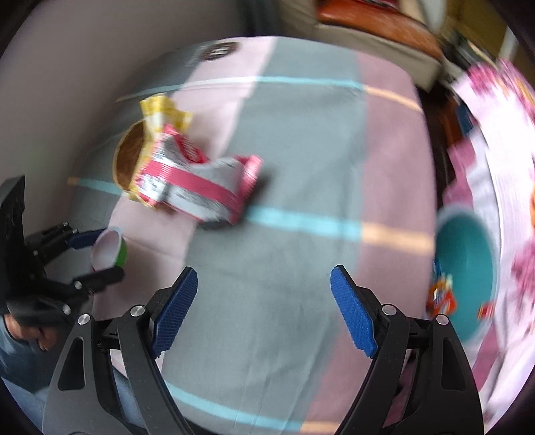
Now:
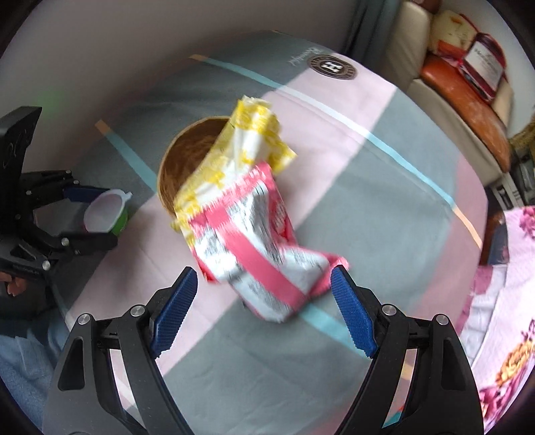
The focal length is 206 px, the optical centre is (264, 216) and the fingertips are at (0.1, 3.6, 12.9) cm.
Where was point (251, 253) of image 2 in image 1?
[169, 170]
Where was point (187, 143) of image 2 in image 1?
[127, 148]
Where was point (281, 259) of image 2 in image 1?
[191, 166]
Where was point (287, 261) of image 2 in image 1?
[196, 166]
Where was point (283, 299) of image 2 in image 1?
[209, 196]
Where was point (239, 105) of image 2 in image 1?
[142, 103]
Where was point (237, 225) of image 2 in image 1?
[156, 160]
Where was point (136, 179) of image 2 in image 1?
[107, 195]
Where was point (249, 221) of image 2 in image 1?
[162, 155]
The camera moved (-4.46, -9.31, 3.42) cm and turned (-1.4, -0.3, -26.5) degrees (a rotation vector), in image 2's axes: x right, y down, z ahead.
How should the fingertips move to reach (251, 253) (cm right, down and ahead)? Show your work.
Same point in image 1: (169, 170)
Lens distortion: too large to triangulate
Depth ≈ 11.7 cm
Right of the camera = (x − centre x) × depth / focal length = (251 − 264) × 11.7 / 206 = -0.7 cm
Down from the camera = (y − centre y) × depth / focal length = (253 − 216) × 11.7 / 206 = 2.1 cm
From the fingertips = (right, down, depth) − fingertips = (-0.7, 2.1, 11.7) − (0.1, 3.6, 12.9) = (-0.8, -1.5, -1.2) cm
If I closed now, would that point be between the fingertips? maybe
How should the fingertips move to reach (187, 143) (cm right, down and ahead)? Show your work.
Same point in image 1: (127, 148)
Lens distortion: too large to triangulate
Depth ≈ 17.4 cm
Right of the camera ≈ -7.2 cm
Down from the camera ≈ -6.8 cm
From the fingertips = (right, down, depth) − fingertips = (-7.2, -6.8, 17.4) − (0.1, 3.6, 12.9) = (-7.3, -10.4, 4.5) cm
If I closed now, would that point be between the fingertips? no
